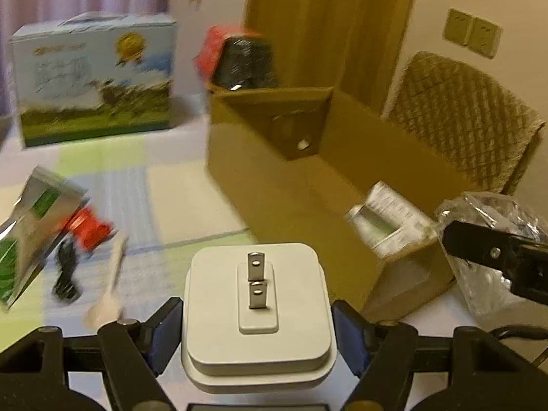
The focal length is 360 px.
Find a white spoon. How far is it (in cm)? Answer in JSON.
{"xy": [107, 309], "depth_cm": 33.8}
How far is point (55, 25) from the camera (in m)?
0.48
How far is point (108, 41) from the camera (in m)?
0.49
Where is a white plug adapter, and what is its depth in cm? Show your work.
Position in the image: (258, 322)
Edges: (183, 321), (331, 315)
Apparent size = √((331 − 183)² + (321 − 315)²) = 148 px
Actual size ≈ 5.5 cm
Distance from the camera = focal length × actual size / apparent size = 360 × 5.5 / 148 = 13.4 cm
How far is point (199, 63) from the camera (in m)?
0.65
